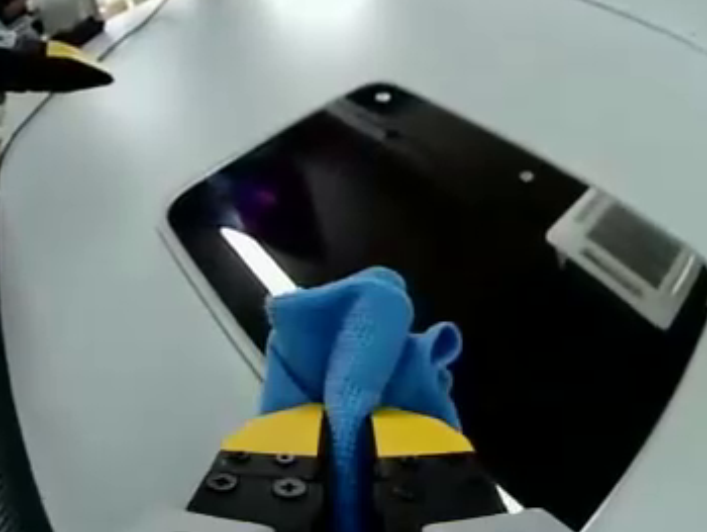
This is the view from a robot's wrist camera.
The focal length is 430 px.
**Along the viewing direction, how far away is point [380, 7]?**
Roughly 35.3cm from the viewpoint.

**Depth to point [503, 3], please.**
The depth is 34.1cm.

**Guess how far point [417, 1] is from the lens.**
It's roughly 35.7cm from the lens.

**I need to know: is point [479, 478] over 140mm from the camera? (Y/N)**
N.

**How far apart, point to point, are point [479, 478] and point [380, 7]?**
I get 40.1cm.

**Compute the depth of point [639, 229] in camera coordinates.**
The camera is 16.1cm from point [639, 229].

